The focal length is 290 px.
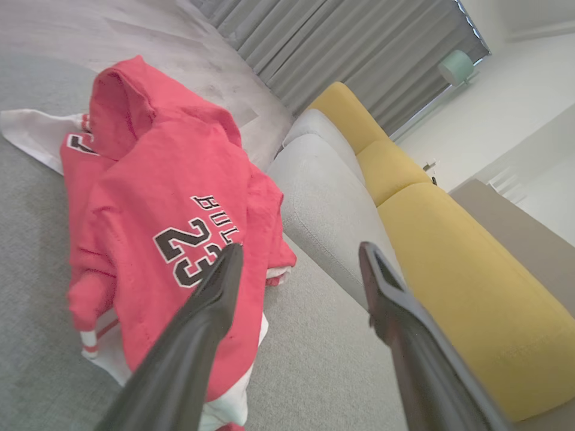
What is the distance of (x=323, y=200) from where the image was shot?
78.9 centimetres

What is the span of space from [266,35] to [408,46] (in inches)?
60.21

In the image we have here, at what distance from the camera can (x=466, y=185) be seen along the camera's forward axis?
5.850ft

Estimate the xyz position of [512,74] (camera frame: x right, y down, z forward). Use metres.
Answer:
(1.871, -1.179, 2.346)

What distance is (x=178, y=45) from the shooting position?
189.6cm

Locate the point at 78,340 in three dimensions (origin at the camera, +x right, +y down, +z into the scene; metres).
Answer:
(-0.112, 0.067, 0.154)

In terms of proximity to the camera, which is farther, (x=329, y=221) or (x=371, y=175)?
(x=371, y=175)

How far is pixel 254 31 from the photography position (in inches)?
126.38

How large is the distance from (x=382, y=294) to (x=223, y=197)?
154 millimetres

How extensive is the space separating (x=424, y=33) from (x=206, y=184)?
148.74 inches

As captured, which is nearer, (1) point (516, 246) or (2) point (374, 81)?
(1) point (516, 246)

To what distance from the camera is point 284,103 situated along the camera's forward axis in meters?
3.479

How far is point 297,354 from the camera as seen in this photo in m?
0.269

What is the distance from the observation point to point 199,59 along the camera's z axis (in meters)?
2.042

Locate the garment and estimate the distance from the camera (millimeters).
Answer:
[167,227], 168 millimeters

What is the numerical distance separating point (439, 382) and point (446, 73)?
3.445 meters

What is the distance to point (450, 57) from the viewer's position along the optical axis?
272.7 cm

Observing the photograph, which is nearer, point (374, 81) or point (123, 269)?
point (123, 269)
